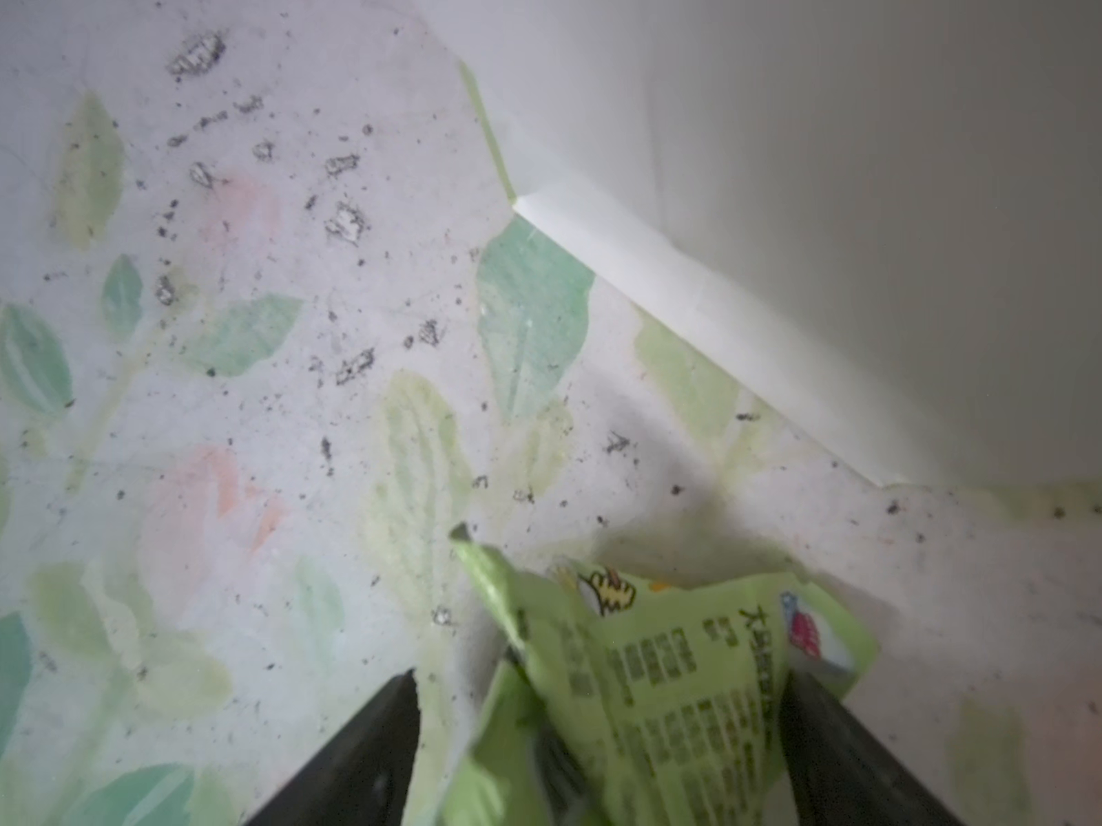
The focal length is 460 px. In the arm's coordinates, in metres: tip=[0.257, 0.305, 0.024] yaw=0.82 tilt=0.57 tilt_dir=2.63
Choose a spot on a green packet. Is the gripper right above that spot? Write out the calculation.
Green packet: at (651, 672)
Where the gripper would land: (603, 675)
Offset right in the picture ≈ 0.012 m
Offset up in the picture ≈ 0.012 m
Picture right, in the arm's axes = (cos(yaw), sin(yaw)) = (cos(0.82), sin(0.82)) = (0.682, 0.731)
Picture up, in the arm's axes = (-sin(yaw), cos(yaw)) = (-0.731, 0.682)
Move = offset right × picture right + offset up × picture up = 0.012 × (0.682, 0.731) + 0.012 × (-0.731, 0.682) = (-0.001, 0.017) m
Target = tip + move = (0.257, 0.305) + (-0.001, 0.017) = (0.256, 0.322) m
Length of the move = √((-0.001)² + 0.017²) = 0.017 m
Lined up (within 0.02 m)? 0.017 < 0.02, so yes
